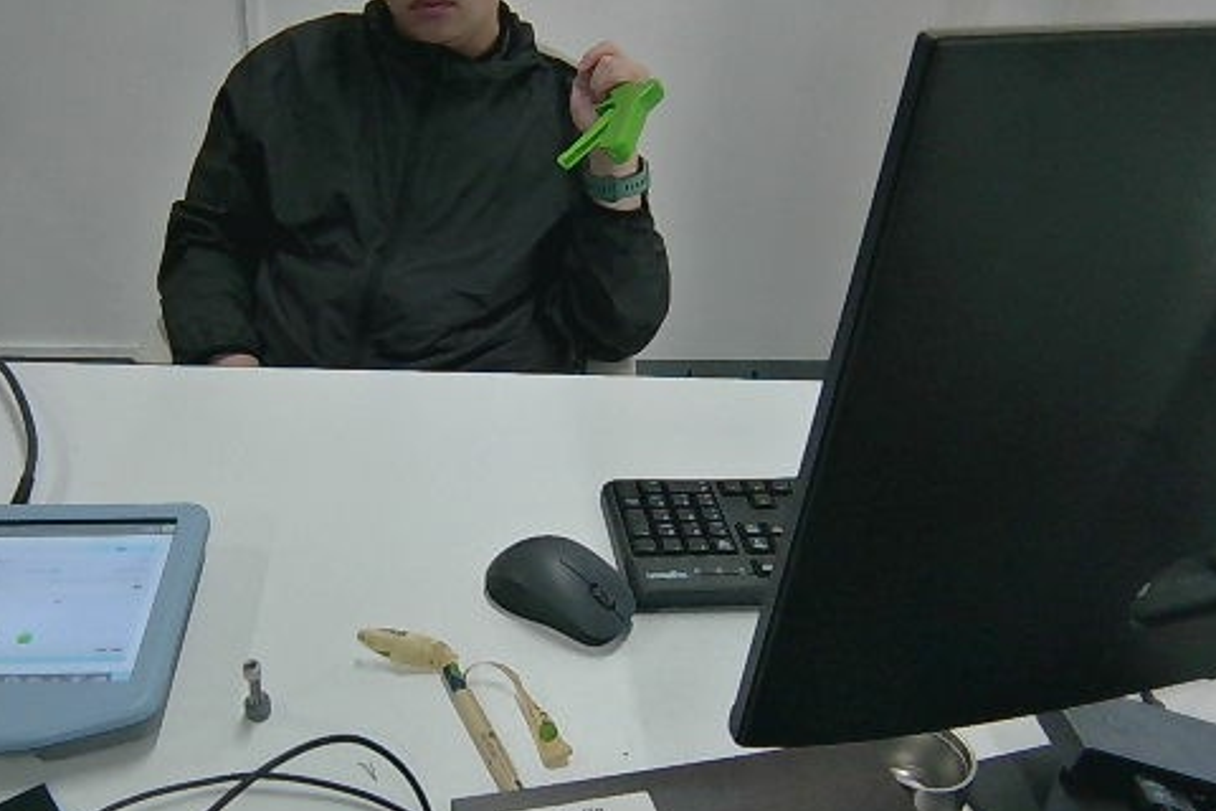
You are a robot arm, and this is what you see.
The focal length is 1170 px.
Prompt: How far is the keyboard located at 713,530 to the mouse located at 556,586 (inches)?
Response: Approximately 5.6 inches

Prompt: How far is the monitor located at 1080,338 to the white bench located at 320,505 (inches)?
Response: Approximately 23.5 inches

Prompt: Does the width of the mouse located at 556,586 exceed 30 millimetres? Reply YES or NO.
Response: YES

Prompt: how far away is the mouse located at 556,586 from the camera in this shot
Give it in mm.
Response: Approximately 784 millimetres

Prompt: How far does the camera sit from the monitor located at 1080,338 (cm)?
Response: Approximately 41.6 centimetres

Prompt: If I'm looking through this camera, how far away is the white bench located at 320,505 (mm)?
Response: Approximately 903 millimetres

